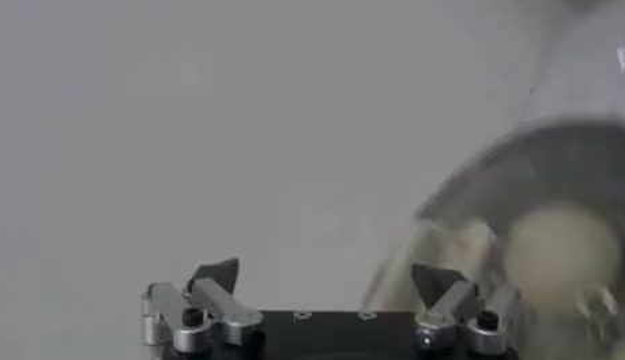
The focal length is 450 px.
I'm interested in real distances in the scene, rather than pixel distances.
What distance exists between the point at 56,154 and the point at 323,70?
0.36m

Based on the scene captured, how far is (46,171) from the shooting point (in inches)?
19.85

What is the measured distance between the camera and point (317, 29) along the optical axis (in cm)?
63.5

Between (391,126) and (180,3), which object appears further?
(391,126)

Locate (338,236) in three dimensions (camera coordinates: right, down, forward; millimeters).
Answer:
(35, 76, 613)

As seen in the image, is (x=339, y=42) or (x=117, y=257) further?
(x=339, y=42)

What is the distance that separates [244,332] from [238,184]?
43.3cm

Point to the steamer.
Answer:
[465,191]

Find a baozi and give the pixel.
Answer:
[563, 251]

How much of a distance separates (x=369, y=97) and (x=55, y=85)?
0.41 metres

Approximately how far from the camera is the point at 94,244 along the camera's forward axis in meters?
0.51

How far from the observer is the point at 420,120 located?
67.9 centimetres

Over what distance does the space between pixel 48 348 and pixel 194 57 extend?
377mm

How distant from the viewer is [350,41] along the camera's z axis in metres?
0.65

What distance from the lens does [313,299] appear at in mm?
590

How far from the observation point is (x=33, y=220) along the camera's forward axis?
497mm

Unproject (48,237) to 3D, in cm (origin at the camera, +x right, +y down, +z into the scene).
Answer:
(-29.9, 6.5, 50.0)

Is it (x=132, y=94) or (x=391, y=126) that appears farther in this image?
(x=391, y=126)

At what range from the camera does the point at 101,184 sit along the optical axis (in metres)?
0.52
